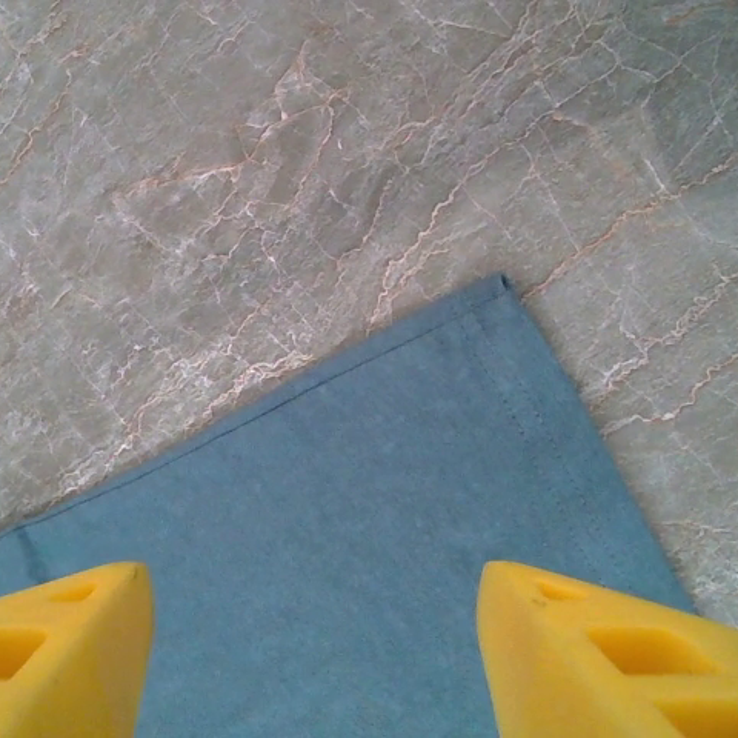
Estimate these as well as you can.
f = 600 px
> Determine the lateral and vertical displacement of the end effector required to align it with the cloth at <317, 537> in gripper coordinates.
right: 0.1 centimeters, down: 6.2 centimeters
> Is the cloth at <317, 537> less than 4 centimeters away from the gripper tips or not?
no
